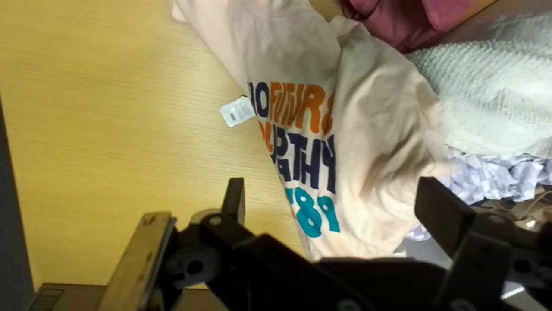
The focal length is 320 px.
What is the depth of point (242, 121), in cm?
44.9
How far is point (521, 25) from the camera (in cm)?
26.3
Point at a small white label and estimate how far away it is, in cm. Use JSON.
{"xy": [237, 111], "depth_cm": 44.2}
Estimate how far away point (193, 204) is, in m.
0.507
